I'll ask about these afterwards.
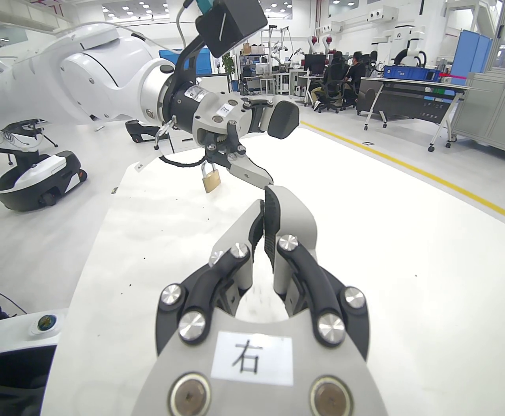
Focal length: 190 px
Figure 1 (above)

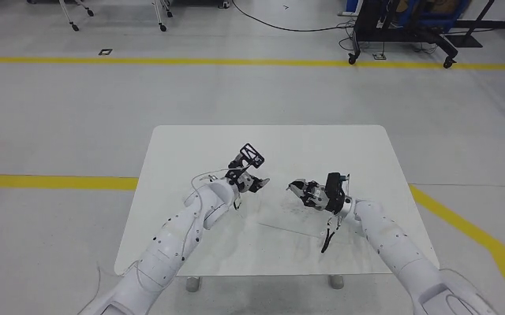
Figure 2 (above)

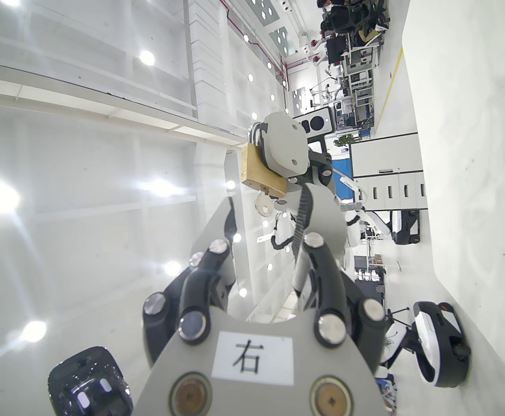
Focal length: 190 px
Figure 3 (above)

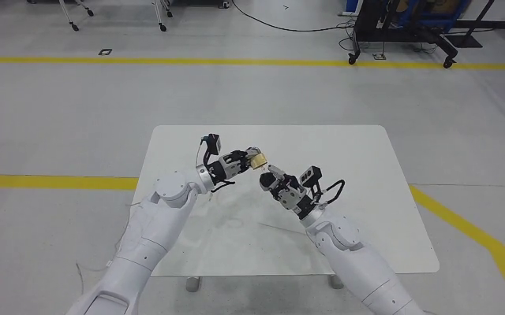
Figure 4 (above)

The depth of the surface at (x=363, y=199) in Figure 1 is 0.316 m.
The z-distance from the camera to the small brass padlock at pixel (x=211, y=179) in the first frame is 0.389 m.
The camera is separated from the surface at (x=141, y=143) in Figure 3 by 3.107 m.
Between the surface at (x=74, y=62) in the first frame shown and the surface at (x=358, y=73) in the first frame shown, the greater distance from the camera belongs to the surface at (x=358, y=73) in the first frame shown.
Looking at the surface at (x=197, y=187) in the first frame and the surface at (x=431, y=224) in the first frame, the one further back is the surface at (x=197, y=187) in the first frame.
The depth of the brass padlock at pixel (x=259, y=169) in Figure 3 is 0.145 m.
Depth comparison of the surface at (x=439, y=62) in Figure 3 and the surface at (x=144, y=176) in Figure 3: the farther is the surface at (x=144, y=176) in Figure 3.
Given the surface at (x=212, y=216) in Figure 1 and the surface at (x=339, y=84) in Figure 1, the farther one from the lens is the surface at (x=339, y=84) in Figure 1.
